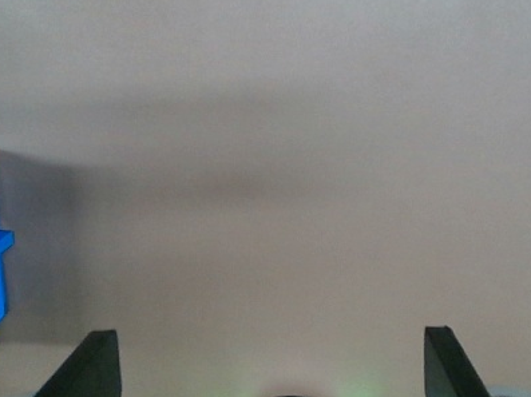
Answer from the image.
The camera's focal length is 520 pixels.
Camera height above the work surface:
25 inches.
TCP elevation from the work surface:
19 inches.
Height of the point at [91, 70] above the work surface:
0 inches.
